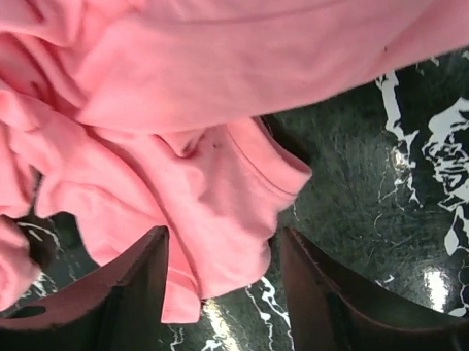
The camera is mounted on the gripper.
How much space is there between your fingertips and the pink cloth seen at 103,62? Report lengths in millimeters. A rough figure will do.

101 mm

